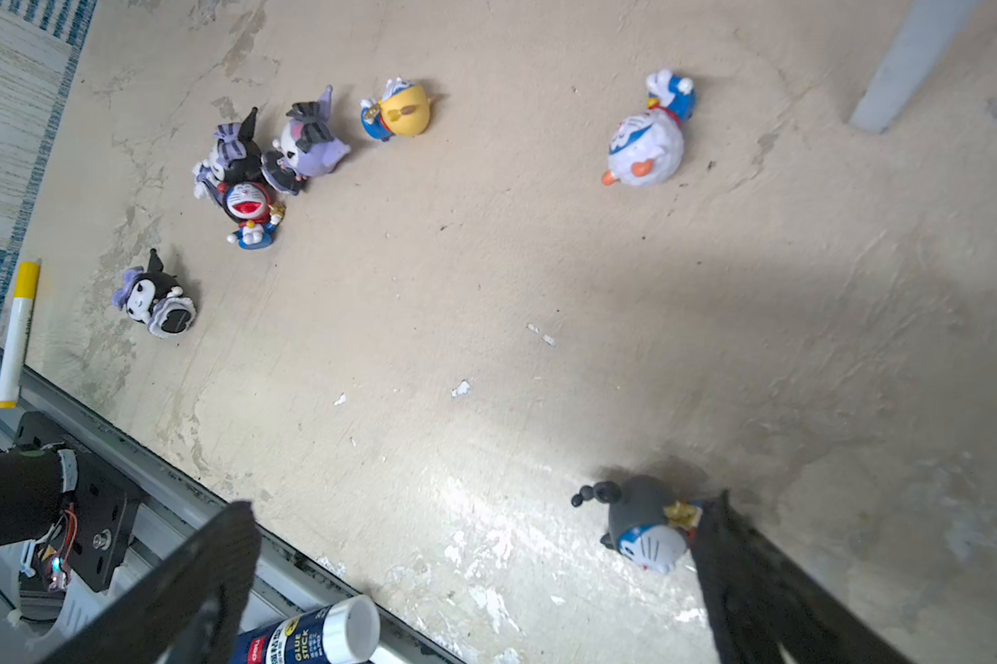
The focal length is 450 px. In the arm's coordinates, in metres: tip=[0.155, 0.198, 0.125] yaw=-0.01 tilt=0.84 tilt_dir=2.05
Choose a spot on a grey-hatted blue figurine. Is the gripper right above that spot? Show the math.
Grey-hatted blue figurine: pixel (649, 530)
Spot straight below the gripper: (597, 463)
Offset right in the image ≈ 0.023 m
Offset up in the image ≈ -0.016 m
Image right, in the arm's axes = (cos(yaw), sin(yaw)) = (cos(-0.01), sin(-0.01)) = (1.000, -0.010)
Image up, in the arm's axes = (-sin(yaw), cos(yaw)) = (0.010, 1.000)
Move = offset right × image right + offset up × image up = 0.023 × (1.000, -0.010) + (-0.016) × (0.010, 1.000) = (0.023, -0.016) m
Target = tip + move = (0.155, 0.198) + (0.023, -0.016) = (0.178, 0.182) m
Length of the move = √(0.023² + (-0.016)²) = 0.028 m
Lined up (within 0.02 m)? 0.028 ≥ 0.02, so no
